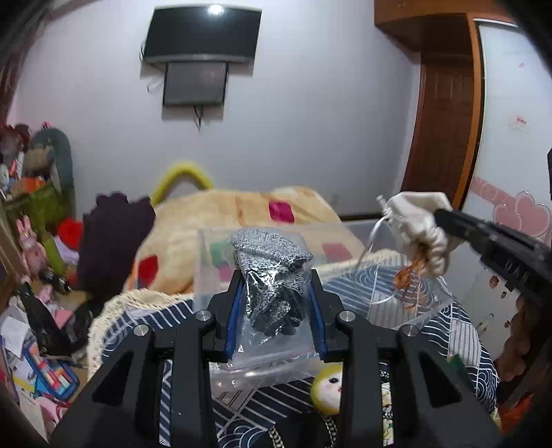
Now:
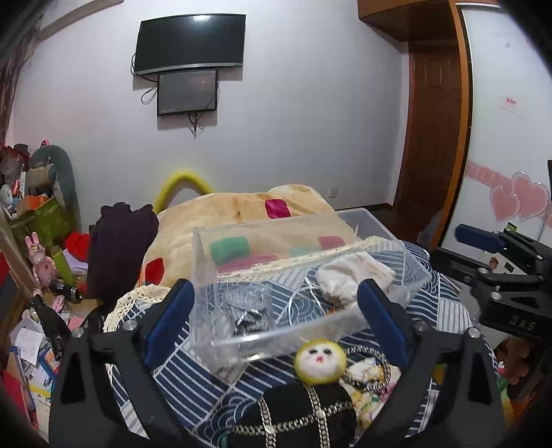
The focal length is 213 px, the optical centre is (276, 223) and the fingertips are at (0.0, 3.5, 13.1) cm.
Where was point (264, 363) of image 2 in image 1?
[274, 388]
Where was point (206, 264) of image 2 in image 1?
[209, 269]
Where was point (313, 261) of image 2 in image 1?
[325, 273]
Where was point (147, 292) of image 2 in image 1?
[139, 297]
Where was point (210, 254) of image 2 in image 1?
[211, 256]
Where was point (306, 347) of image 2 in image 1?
[326, 375]
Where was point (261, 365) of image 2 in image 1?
[271, 391]
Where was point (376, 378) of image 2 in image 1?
[390, 403]
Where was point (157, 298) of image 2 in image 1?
[151, 305]
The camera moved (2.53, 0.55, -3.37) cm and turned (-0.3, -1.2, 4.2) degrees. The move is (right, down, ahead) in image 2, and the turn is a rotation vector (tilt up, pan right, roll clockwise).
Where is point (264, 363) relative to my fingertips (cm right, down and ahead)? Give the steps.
Same point in image 1: (274, 388)
Lens distortion: too large to triangulate
Estimated depth: about 18.8 cm
Right of the camera: about -1.3 cm
Down from the camera: about 14.7 cm
Offset = (right, down, depth) - fingertips = (-1.3, 14.7, 18.8) - (0.0, 3.5, 13.1) = (-1.3, 11.2, 5.7) cm
Would closing now pinch that exact spot? no
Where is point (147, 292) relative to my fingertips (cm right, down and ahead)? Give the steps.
Same point in image 1: (139, 297)
Lens distortion: too large to triangulate
Estimated depth: about 26.3 cm
Right of the camera: about -19.4 cm
Down from the camera: about 10.5 cm
Offset = (right, down, depth) - fingertips = (-19.4, 10.5, 26.3) - (0.0, 3.5, 13.1) = (-19.4, 7.0, 13.2) cm
Would closing now pinch that exact spot? no
